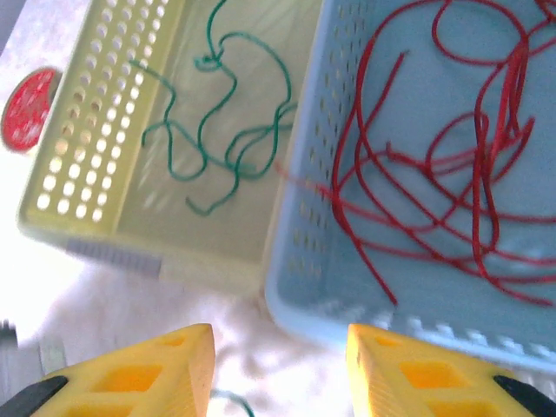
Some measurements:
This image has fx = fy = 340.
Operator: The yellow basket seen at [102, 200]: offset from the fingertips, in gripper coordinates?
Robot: Go 15.7 cm left, 5.1 cm down and 21.2 cm forward.
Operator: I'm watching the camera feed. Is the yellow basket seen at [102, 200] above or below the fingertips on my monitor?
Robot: The yellow basket seen at [102, 200] appears above the fingertips in the photo.
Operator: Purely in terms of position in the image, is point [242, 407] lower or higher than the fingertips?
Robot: Point [242, 407] is lower in the image.
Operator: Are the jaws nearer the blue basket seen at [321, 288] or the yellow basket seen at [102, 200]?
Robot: Closest is the blue basket.
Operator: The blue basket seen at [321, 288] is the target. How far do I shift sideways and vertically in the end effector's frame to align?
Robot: To center the blue basket seen at [321, 288] on the tool axis, the gripper moves 2.9 cm right and 7.1 cm down.
